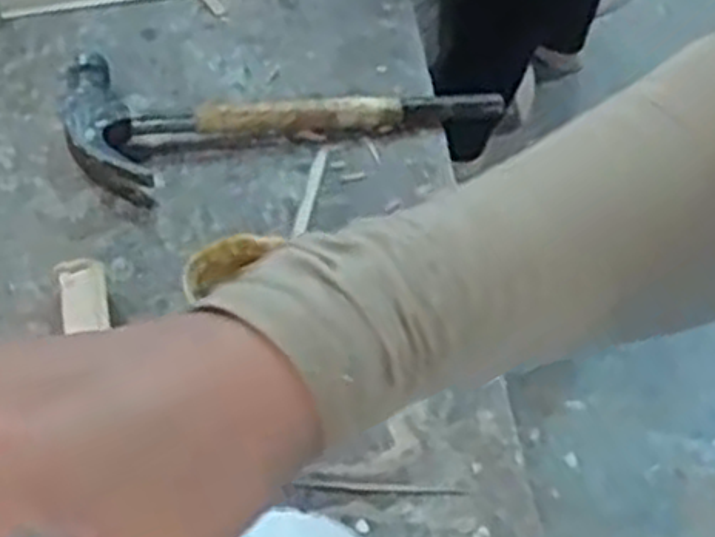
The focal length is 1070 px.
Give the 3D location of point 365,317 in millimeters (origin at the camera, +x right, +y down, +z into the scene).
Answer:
(2, 12, 267)

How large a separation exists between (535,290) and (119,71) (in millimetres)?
374

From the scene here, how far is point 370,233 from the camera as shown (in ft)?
0.950

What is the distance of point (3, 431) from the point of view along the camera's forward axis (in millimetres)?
222

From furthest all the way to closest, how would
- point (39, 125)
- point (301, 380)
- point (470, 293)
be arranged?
point (39, 125) → point (470, 293) → point (301, 380)

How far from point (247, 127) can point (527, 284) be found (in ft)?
1.022

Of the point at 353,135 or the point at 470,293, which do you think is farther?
the point at 353,135

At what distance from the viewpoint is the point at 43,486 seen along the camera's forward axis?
0.223 m

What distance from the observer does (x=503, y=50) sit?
1.556 meters

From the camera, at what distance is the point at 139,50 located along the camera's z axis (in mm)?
620

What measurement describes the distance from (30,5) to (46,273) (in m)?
0.219

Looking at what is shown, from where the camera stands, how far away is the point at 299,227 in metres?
0.552

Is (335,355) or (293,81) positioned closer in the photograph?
(335,355)

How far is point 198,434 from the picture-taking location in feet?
0.785

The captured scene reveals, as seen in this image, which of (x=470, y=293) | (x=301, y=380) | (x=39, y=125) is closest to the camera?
(x=301, y=380)

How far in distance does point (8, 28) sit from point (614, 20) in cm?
162.9

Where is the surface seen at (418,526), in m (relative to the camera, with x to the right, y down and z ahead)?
(0.024, 0.105, 0.446)

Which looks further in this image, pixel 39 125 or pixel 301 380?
pixel 39 125

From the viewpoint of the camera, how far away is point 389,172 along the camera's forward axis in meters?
0.580

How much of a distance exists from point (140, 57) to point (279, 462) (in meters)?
0.419

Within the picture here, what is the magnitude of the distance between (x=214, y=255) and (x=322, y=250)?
0.199 meters

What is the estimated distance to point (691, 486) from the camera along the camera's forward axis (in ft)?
4.709

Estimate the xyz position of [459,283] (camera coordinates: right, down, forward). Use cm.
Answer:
(2.6, 0.4, 28.3)
